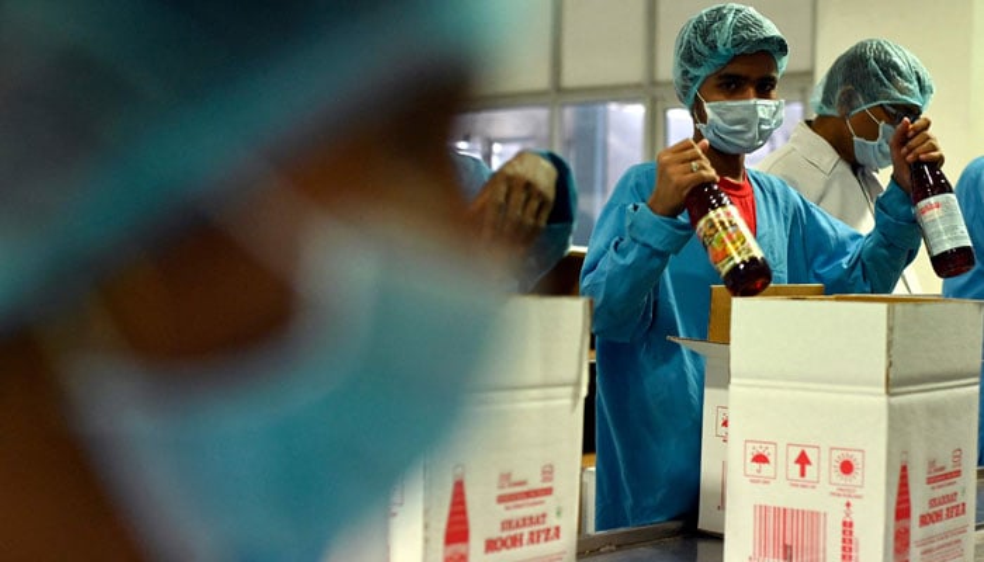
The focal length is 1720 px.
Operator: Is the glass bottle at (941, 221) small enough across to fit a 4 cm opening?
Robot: No
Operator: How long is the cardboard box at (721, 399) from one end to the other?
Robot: 37 cm
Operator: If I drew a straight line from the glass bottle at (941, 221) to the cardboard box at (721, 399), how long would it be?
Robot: 49 cm
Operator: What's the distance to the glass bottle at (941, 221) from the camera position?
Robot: 282 cm
